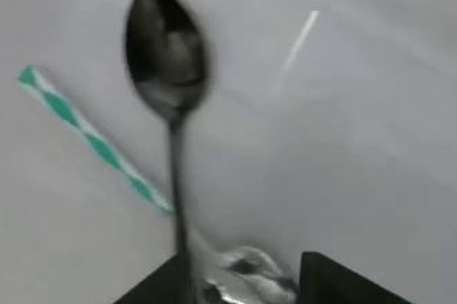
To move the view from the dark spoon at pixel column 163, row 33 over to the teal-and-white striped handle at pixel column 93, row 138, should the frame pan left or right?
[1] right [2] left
2
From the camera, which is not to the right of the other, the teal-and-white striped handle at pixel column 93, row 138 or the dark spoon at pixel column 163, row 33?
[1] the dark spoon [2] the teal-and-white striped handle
2
